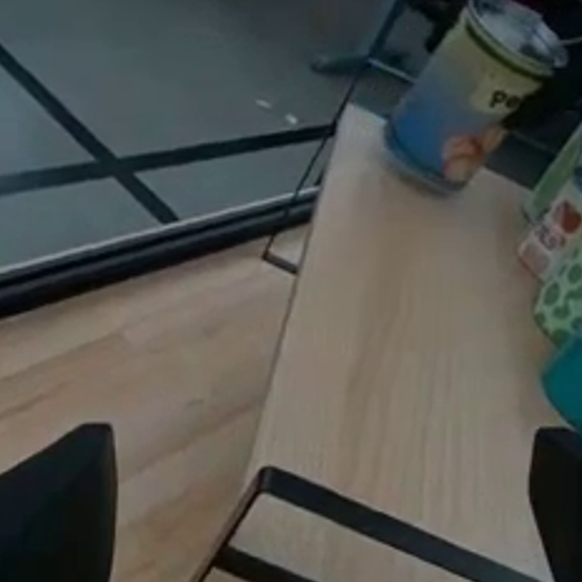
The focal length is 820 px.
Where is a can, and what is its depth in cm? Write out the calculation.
Location: (495, 61)
Edges: (404, 172), (531, 14)
Apparent size = sqrt((531 - 404)^2 + (172 - 14)^2) = 203 px
Physical size ≈ 11.7 cm
Depth = focal length * physical size / apparent size = 820 * 11.7 / 203 = 47.3 cm
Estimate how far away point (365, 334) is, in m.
0.380
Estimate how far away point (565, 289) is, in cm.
43.5
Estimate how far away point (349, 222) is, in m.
0.453
